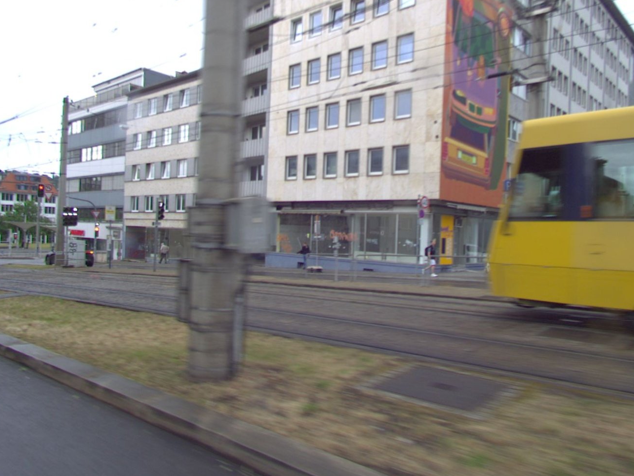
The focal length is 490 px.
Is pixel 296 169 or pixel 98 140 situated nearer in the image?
pixel 296 169

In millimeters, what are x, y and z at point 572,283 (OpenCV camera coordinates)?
(4015, 691, 7691)

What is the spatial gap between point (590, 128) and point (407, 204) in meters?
17.8

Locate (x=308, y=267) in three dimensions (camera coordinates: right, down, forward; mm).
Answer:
(-523, 1717, 28874)

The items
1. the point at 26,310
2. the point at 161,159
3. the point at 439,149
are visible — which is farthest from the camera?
the point at 161,159

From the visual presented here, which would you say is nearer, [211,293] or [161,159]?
[211,293]

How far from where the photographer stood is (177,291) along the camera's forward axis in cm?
1368

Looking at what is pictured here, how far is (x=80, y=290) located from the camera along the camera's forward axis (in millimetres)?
14139

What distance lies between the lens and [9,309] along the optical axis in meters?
9.37

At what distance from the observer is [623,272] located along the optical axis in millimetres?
7186

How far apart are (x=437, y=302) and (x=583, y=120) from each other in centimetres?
500

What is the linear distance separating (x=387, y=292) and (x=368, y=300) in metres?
1.13

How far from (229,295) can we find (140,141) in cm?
3489

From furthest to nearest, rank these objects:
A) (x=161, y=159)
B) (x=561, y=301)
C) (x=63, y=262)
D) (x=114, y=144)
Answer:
(x=114, y=144)
(x=161, y=159)
(x=63, y=262)
(x=561, y=301)

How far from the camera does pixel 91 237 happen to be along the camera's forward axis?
49.2 metres

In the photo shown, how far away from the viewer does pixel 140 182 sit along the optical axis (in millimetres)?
43003

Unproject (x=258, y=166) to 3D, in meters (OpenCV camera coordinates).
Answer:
(-4.12, -4.89, 34.10)

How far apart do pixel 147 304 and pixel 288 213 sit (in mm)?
20317

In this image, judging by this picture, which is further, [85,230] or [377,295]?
[85,230]

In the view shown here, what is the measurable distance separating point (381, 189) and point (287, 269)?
8858 mm

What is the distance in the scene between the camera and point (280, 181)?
30301mm

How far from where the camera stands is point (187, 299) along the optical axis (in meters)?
11.6

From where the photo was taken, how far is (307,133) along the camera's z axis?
94.4ft
